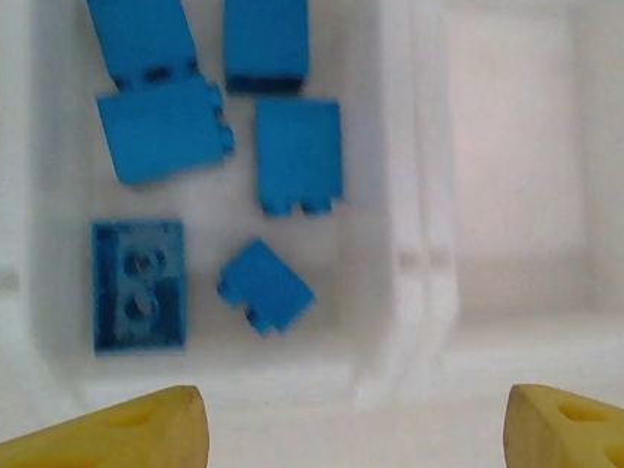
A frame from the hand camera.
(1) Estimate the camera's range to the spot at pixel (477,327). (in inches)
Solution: The spot at pixel (477,327) sits about 9.6in away.
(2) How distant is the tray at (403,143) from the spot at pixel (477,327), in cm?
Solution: That's roughly 10.5cm.
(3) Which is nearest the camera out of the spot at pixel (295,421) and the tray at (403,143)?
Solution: Closer: the tray at (403,143)
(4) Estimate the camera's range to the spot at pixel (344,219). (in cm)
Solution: Close to 23.0cm.
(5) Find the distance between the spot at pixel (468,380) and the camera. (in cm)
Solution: I'd estimate 21.9cm.
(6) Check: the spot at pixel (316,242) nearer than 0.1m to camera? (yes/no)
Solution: no
